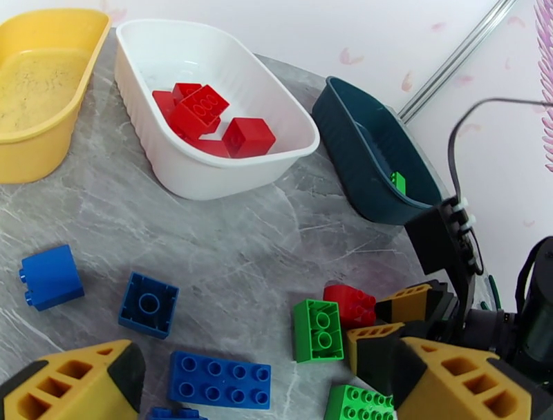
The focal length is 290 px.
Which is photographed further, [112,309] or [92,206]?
[92,206]

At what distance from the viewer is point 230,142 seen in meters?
0.282

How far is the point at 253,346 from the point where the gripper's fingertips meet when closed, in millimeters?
116

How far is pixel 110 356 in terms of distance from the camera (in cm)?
7.3

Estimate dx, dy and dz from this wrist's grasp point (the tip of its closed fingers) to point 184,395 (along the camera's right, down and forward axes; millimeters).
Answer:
(-50, 53, 45)

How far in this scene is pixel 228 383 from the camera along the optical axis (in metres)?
0.153

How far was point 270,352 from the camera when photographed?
198 mm

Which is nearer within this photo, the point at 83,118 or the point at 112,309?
the point at 112,309

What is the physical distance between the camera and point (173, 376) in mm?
141

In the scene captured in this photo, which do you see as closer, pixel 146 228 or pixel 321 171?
pixel 146 228

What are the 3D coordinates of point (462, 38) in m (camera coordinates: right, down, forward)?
(0.538, -0.492, 0.525)

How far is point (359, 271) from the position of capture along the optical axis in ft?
0.958

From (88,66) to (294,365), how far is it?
28.8cm

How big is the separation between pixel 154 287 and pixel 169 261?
0.037 m

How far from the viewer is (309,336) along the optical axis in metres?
0.199

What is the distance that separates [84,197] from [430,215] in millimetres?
250

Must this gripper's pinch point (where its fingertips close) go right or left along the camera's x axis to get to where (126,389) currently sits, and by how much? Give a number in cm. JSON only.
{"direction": "left", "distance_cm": 5.0}

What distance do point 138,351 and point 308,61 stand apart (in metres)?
0.591

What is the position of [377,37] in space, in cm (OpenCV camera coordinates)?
(24.1, -39.3, 50.6)

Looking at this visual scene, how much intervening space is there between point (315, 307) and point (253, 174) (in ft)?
0.378

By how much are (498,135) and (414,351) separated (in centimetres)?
75.0

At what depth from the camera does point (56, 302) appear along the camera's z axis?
0.446 feet

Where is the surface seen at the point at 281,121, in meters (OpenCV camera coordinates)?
(0.015, -0.101, 0.300)

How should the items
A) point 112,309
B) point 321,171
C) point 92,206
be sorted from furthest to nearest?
point 321,171
point 92,206
point 112,309

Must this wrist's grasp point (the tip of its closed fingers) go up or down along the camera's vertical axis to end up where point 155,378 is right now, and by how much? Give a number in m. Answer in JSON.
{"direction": "down", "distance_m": 0.054}

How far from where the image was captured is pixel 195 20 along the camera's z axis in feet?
1.255

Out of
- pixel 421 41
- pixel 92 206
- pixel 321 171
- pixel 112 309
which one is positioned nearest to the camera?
pixel 112 309
